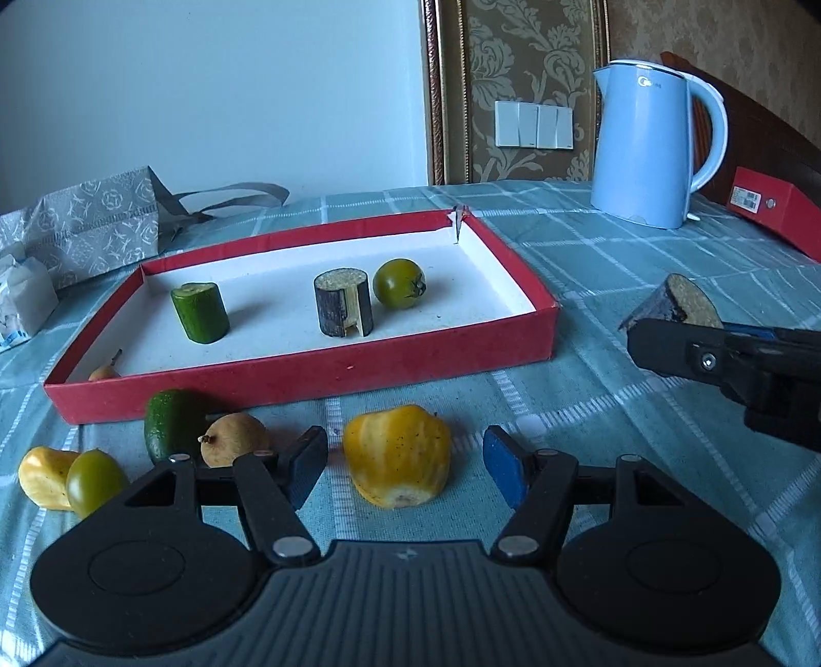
Judging by the image, how wide do you think the green tomato near 400,278 is? 3.3 centimeters.
Which of these is closer to the viewer: the tray near 488,302 or the grey bag? The tray.
